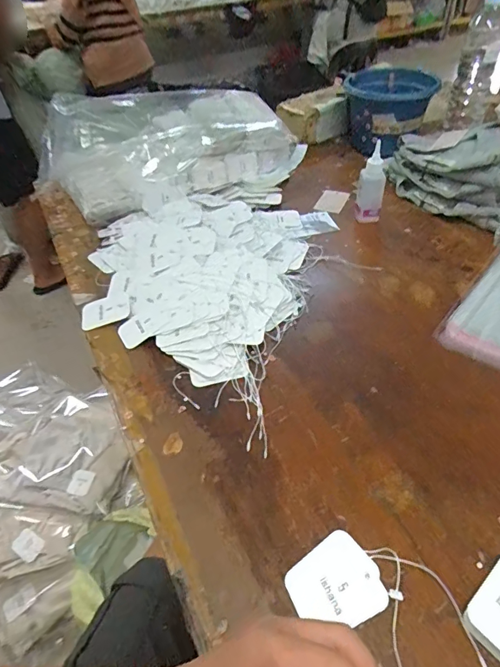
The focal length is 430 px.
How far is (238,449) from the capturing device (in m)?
0.444

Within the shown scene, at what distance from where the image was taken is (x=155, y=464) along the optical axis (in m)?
0.432

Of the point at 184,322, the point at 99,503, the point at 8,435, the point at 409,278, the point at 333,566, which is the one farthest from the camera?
the point at 8,435

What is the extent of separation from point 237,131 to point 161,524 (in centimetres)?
69.3

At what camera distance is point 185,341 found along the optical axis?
0.537 meters

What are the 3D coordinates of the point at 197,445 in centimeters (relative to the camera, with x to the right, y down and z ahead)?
(-5.5, 11.7, 44.8)

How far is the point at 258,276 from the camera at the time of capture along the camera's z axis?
23.22 inches

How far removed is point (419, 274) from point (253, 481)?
40.9 centimetres

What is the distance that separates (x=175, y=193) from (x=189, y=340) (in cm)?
33.9

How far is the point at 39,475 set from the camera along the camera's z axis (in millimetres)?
1059

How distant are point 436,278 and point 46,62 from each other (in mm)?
1788

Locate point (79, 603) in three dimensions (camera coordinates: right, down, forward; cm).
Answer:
(-30.1, 47.5, 75.5)

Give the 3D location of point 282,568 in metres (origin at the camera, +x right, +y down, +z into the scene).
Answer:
(0.027, 0.198, 0.360)

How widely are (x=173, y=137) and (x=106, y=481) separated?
32.21 inches

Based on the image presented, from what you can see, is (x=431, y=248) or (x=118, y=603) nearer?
(x=118, y=603)

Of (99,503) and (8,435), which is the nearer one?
(99,503)

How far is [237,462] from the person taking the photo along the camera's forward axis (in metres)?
0.435

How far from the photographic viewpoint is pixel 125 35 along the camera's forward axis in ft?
6.143

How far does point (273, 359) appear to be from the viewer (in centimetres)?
53.0

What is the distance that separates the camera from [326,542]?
1.217 ft

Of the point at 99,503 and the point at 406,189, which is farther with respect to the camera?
the point at 99,503

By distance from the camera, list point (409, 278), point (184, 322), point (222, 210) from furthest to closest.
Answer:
1. point (222, 210)
2. point (409, 278)
3. point (184, 322)

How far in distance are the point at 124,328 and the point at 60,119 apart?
540 mm
